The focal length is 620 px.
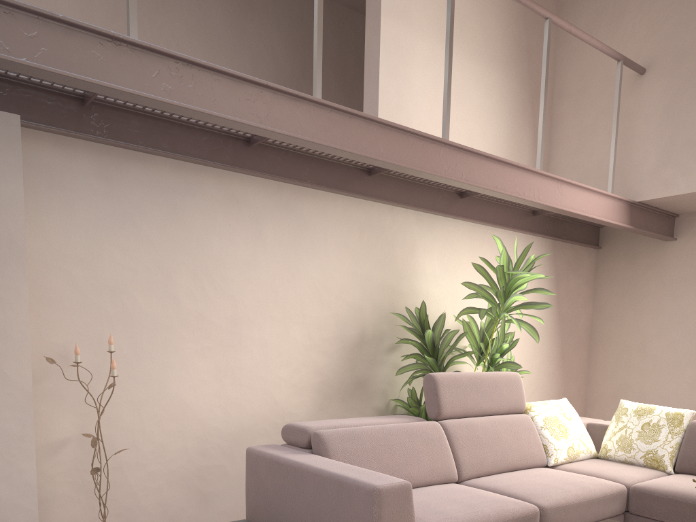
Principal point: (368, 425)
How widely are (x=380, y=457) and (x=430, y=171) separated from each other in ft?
5.33

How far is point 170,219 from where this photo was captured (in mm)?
3258

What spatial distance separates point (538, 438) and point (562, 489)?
0.68m

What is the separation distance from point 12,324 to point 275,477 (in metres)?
1.33

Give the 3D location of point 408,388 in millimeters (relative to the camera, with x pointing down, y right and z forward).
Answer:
(-266, 286, 4413)

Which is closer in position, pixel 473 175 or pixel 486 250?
pixel 473 175

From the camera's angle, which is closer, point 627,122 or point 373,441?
point 373,441

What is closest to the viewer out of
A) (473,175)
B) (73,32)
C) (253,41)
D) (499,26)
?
(73,32)

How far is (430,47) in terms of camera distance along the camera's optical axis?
171 inches

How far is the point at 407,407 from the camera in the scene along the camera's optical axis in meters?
4.31

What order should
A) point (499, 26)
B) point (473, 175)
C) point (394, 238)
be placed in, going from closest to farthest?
point (473, 175) < point (394, 238) < point (499, 26)

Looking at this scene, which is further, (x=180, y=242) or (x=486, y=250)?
(x=486, y=250)

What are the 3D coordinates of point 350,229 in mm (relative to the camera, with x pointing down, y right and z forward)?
(-1269, -120, 3985)

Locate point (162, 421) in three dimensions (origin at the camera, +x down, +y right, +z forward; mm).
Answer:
(-21, -1125, 3362)

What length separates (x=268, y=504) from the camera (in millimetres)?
2811

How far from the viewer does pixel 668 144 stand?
453 cm

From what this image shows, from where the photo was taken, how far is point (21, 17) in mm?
2153

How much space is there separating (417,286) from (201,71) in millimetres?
2172

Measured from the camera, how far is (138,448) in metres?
3.30

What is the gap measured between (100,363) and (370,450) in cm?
145

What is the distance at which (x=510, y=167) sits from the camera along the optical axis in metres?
3.82

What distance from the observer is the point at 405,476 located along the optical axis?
118 inches

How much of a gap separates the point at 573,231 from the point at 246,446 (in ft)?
11.9
